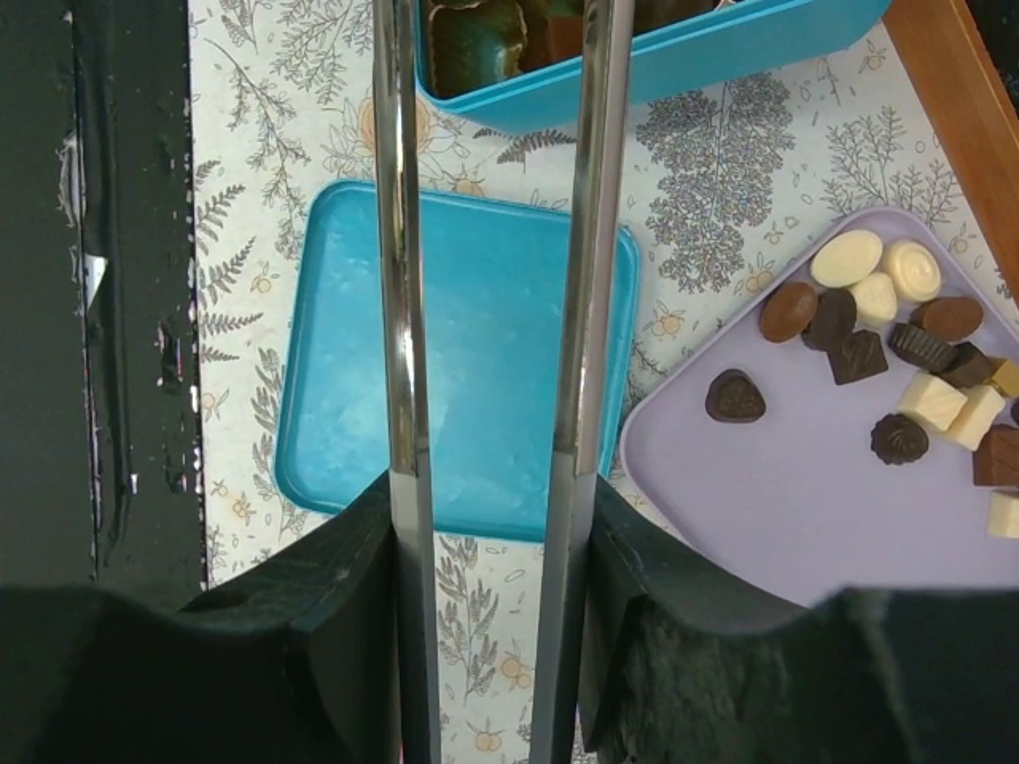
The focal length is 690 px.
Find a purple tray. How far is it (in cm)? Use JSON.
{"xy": [815, 521], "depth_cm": 39.9}
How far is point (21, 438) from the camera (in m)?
0.383
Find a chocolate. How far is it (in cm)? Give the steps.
Location: (736, 405)
Endpoints: (707, 396), (761, 396)
Apparent span = 761 − 707 = 54 px
True span ≈ 2.9 cm
Depth = focal length × true span / apparent span = 690 × 2.9 / 54 = 37.1 cm
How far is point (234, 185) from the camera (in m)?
0.384
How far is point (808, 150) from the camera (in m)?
0.391
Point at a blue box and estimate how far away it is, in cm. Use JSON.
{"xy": [760, 35], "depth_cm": 26.0}
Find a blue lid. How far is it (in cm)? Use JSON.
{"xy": [492, 242], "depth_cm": 38.7}
